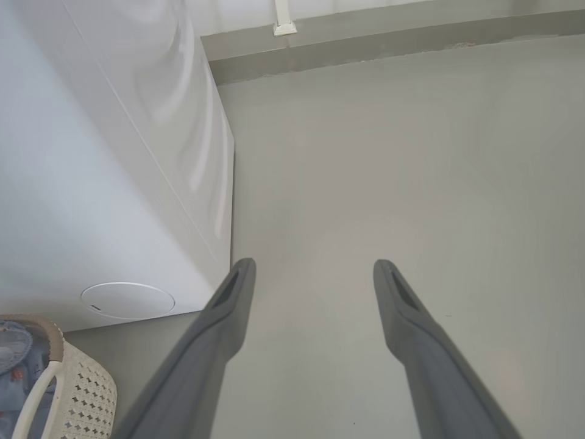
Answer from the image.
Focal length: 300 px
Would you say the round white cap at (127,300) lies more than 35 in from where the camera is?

Nope

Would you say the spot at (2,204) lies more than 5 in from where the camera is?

Yep

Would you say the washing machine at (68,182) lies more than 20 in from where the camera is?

Nope

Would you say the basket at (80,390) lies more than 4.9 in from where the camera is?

Yep

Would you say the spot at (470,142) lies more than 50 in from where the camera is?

Nope

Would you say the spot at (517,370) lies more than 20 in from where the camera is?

Nope

